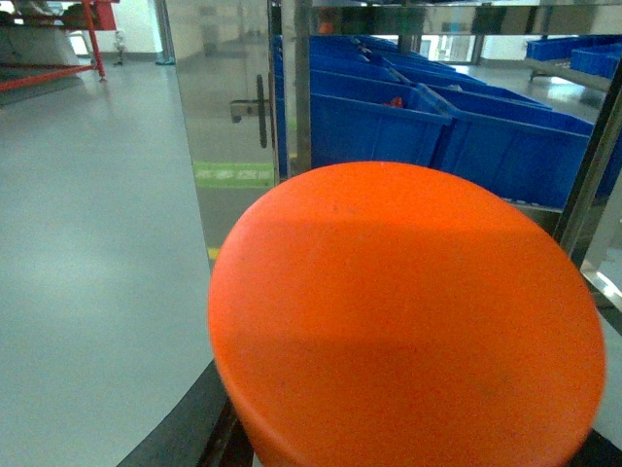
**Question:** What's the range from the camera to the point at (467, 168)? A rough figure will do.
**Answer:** 86 cm

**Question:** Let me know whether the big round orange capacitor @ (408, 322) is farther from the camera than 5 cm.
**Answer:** Yes

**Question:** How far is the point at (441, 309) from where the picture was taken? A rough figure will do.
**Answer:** 7 cm

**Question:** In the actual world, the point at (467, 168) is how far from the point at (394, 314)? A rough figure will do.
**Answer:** 87 cm

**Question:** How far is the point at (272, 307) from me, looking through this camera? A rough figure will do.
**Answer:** 7 cm

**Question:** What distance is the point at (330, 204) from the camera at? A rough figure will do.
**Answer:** 8 cm

